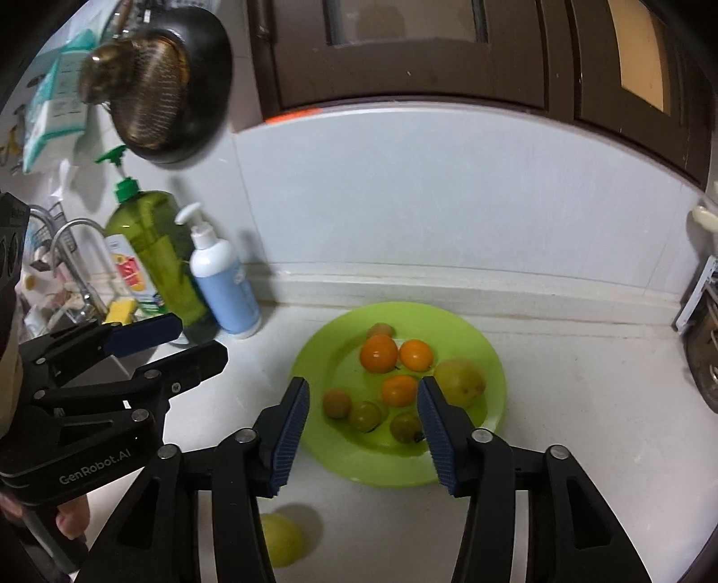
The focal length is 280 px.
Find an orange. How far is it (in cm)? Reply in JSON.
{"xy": [377, 357], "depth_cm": 27.0}
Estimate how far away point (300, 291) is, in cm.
37.8
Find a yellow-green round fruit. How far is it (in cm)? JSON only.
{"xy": [460, 379], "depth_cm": 22.3}
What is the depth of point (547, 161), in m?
0.21
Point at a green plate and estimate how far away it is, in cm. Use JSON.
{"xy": [367, 458], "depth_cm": 21.3}
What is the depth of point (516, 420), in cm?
22.9
